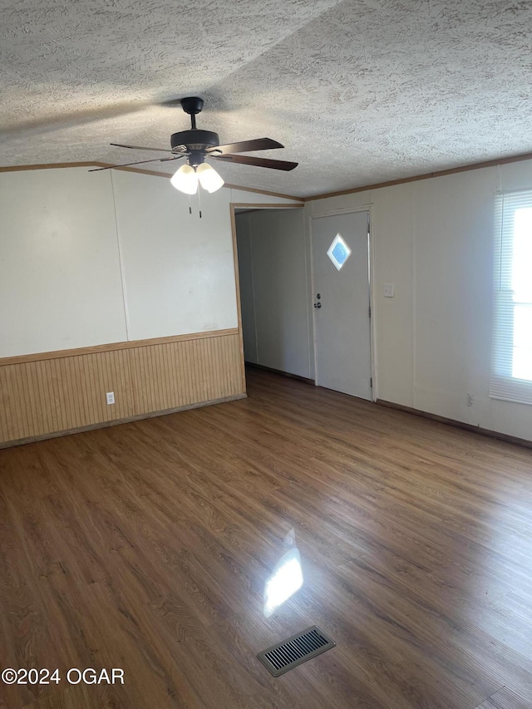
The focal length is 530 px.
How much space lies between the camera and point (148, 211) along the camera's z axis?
539 cm

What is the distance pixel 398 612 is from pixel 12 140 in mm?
3858

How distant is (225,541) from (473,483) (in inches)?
70.0

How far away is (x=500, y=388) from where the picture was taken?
4383mm

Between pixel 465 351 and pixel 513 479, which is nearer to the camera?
pixel 513 479

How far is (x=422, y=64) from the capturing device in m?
2.44

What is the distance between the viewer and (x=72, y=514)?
139 inches

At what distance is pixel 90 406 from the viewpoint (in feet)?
17.4

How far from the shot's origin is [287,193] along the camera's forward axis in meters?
6.14

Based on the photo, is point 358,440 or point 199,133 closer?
point 199,133

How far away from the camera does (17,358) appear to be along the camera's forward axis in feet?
16.0

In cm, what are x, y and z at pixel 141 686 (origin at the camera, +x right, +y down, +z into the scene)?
(-48, 128, 206)

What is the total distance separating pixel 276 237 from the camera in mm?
6957

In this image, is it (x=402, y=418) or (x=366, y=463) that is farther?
(x=402, y=418)

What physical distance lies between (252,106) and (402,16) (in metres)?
1.41

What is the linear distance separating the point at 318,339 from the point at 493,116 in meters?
3.63

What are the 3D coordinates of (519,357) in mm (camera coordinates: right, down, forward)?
(1994, 26, 4207)

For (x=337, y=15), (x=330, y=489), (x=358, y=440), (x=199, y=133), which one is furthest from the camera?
(x=358, y=440)

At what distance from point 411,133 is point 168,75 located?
1722 mm

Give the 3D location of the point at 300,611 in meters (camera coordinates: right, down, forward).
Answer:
(0.16, 1.19, 2.46)

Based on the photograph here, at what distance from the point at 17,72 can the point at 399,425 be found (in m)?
3.97

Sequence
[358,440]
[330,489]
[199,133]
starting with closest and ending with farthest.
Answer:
[199,133]
[330,489]
[358,440]

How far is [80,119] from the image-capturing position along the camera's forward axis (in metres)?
3.44
